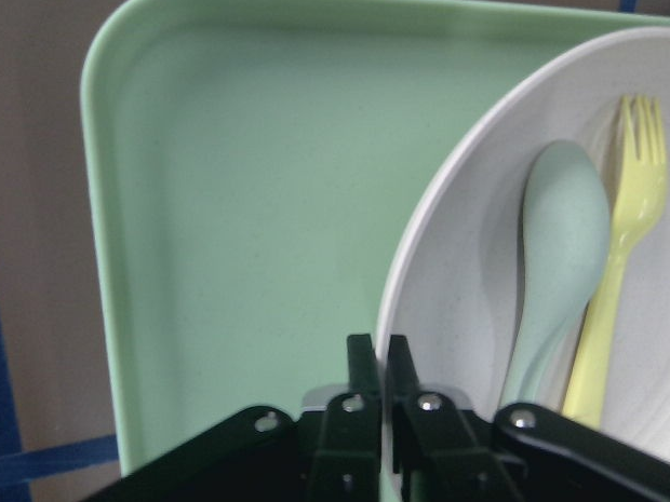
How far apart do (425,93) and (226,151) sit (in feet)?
0.248

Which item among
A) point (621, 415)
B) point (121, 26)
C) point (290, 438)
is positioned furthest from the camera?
point (621, 415)

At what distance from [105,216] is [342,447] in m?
0.103

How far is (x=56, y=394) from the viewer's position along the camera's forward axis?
16.3 cm

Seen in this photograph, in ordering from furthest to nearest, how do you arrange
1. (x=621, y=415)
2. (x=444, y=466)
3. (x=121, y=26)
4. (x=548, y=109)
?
1. (x=621, y=415)
2. (x=548, y=109)
3. (x=121, y=26)
4. (x=444, y=466)

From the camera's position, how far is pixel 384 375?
0.140 meters

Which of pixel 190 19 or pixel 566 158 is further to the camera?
pixel 566 158

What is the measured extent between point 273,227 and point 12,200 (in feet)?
0.257

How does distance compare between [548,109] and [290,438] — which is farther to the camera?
[548,109]

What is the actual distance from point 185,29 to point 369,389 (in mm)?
119

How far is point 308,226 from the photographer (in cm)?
17.9

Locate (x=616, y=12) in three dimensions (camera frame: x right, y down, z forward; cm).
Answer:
(11.8, -10.0, 20.9)

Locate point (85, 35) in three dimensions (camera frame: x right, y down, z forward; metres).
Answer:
(-0.072, -0.063, 0.147)

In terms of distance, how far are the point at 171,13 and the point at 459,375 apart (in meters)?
0.161

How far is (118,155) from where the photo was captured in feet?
0.507

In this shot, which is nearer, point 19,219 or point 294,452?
point 294,452

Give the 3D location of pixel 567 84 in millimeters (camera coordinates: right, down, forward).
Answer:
(77, -55, 166)

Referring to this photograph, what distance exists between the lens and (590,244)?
0.606 feet

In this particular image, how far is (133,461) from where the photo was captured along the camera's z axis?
168 mm

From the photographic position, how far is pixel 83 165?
0.153 meters

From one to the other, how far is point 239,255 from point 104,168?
4.9 centimetres

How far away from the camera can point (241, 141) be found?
0.165 metres

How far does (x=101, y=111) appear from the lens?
0.148 meters
